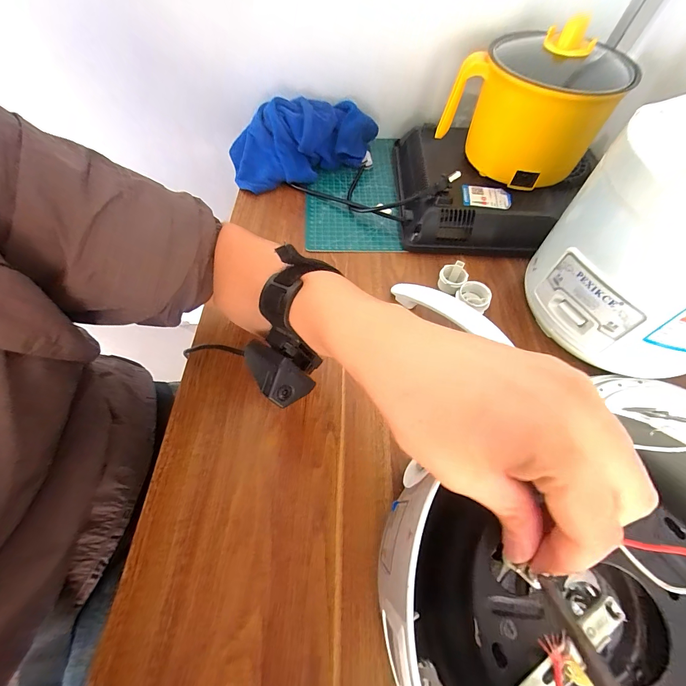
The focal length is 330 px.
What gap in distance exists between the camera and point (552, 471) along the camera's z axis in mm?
124

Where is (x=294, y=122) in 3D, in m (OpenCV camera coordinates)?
(-0.072, -0.331, 0.498)

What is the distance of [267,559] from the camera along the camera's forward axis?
278 mm

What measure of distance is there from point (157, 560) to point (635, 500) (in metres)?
0.327

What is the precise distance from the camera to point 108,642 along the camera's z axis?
0.249 meters

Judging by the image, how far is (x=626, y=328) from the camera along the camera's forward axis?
0.309 m

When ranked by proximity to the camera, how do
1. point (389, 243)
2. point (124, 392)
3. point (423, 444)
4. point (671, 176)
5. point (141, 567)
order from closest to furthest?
point (423, 444) < point (141, 567) < point (671, 176) < point (124, 392) < point (389, 243)

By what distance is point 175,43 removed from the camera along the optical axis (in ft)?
2.384

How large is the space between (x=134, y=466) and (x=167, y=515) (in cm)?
10.2

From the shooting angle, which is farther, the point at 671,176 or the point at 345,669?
the point at 671,176

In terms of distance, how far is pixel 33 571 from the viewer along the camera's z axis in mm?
222

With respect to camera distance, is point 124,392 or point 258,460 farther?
point 124,392

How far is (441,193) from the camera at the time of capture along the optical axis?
1.459ft

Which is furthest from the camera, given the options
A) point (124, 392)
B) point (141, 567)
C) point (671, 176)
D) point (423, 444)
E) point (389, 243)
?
point (389, 243)

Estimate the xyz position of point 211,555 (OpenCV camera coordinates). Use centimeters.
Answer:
(-11.0, 17.8, 27.8)

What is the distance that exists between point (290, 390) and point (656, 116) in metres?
0.397

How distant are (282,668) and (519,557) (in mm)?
207

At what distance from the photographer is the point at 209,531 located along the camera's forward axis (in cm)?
28.8

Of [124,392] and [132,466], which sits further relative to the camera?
[124,392]

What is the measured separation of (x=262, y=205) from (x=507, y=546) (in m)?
0.532

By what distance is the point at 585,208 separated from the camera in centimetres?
33.6

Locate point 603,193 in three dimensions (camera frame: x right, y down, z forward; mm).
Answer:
(244, -140, 311)

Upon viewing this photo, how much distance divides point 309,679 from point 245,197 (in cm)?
57.9
